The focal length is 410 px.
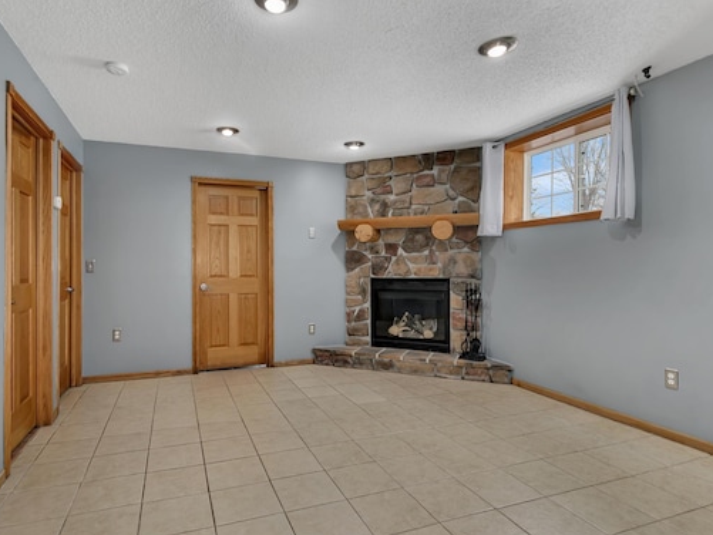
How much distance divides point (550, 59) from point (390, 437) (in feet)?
8.30

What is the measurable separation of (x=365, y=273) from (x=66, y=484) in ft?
11.1

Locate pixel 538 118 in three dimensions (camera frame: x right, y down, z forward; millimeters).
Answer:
(1508, -1245, 3567)

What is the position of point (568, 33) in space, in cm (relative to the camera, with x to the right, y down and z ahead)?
(111, -124, 227)

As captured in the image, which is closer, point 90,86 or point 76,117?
point 90,86

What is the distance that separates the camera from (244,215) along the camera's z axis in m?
4.42

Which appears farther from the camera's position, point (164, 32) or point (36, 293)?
point (36, 293)

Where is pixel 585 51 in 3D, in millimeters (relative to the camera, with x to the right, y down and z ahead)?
(1310, -1244, 2480)

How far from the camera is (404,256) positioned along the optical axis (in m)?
4.66

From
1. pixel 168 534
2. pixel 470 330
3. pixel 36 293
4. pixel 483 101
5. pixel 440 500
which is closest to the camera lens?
pixel 168 534

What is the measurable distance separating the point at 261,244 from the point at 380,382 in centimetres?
195

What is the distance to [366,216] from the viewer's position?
4742 millimetres

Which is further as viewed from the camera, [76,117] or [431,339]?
[431,339]

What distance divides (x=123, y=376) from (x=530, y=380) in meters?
3.84

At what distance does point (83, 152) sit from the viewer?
146 inches

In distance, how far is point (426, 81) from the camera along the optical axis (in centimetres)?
277

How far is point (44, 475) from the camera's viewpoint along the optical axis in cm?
205

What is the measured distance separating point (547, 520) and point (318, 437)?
134cm

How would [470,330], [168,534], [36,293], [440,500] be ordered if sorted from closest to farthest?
[168,534], [440,500], [36,293], [470,330]

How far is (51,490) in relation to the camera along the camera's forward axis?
1921mm

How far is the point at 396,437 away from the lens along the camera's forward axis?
2696mm

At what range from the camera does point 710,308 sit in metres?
2.62

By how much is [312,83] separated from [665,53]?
2098mm
